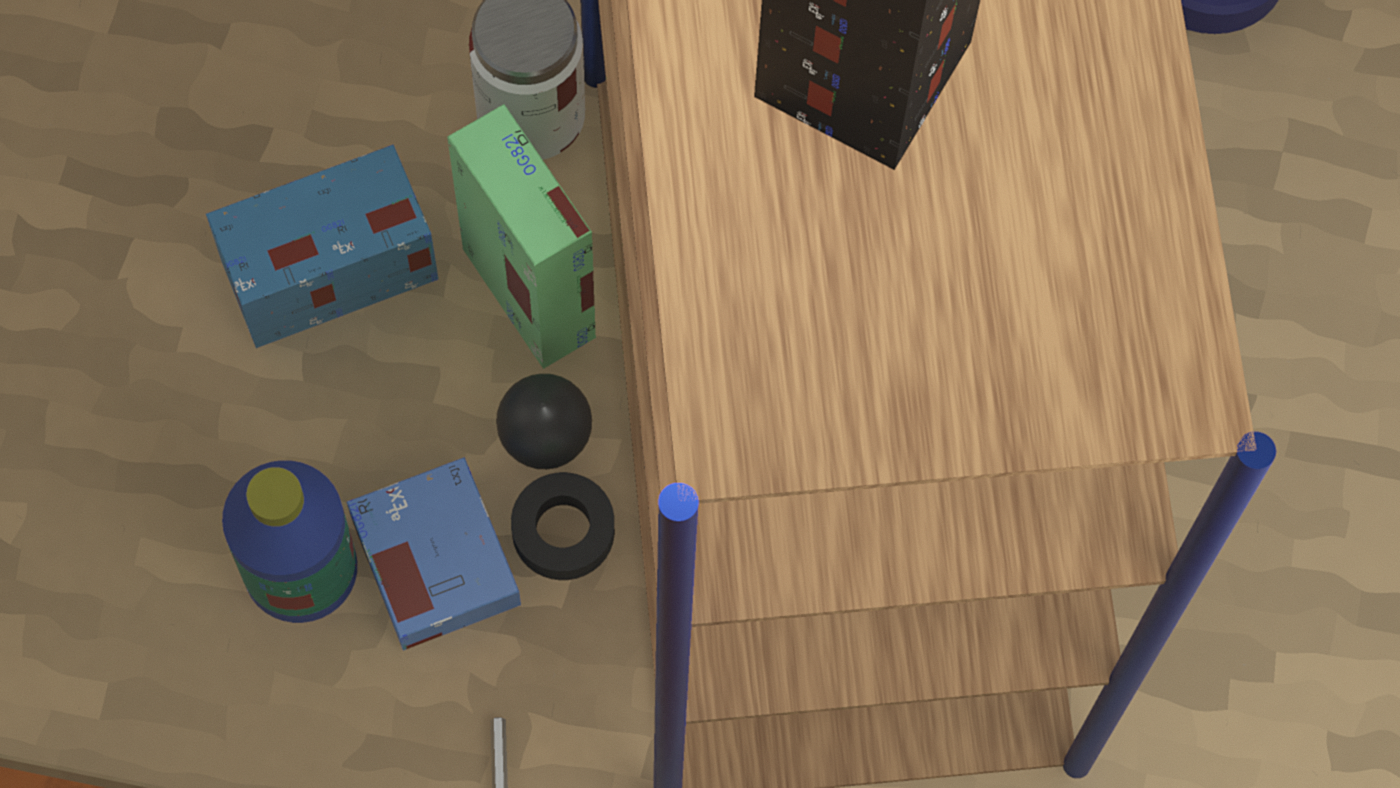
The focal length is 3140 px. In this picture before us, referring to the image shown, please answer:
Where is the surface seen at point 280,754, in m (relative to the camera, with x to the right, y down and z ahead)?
(-0.242, 0.208, 1.808)

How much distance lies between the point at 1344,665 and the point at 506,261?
0.54m

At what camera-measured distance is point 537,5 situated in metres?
1.84

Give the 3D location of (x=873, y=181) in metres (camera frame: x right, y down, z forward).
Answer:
(0.073, -0.090, 1.323)

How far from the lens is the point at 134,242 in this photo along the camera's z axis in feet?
6.28

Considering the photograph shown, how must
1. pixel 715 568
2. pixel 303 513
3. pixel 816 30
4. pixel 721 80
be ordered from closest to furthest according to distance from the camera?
pixel 816 30 < pixel 721 80 < pixel 715 568 < pixel 303 513

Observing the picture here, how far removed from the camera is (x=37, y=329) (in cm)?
189.5

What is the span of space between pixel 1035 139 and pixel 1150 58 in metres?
0.06

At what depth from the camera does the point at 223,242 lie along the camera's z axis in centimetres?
183.7

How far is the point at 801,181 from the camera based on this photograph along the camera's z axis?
52.06 inches

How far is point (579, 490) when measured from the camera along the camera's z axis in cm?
184.6

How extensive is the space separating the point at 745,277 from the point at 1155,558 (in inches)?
10.96

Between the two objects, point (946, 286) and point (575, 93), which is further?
point (575, 93)

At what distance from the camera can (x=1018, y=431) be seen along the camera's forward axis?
1.29m

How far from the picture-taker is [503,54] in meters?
1.83

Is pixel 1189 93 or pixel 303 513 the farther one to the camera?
pixel 303 513

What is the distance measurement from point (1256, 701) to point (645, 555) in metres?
0.37
